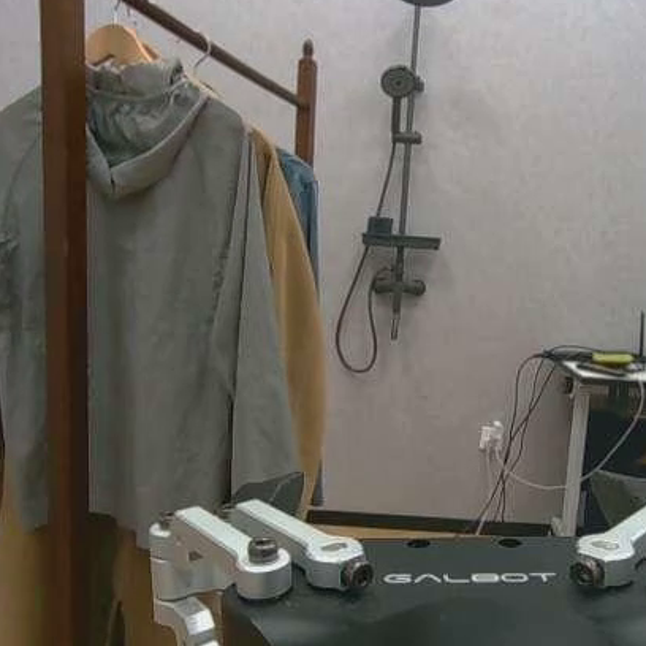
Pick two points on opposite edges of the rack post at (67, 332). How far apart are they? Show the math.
Real size ~ 5.0 cm
Edges: (46, 332), (85, 332)
Size in the image = 85 - 46 = 39 px
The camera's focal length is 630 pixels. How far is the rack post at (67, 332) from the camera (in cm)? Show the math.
Distance from the camera = focal length * real size / size in the image = 630 * 5.0 / 39 = 80.8 cm
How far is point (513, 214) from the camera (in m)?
2.293
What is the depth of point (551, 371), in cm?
234.9
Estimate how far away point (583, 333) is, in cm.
234.9
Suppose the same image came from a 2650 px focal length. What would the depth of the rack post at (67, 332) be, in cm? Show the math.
Distance from the camera = focal length * real size / size in the image = 2650 * 5.0 / 39 = 339.7 cm
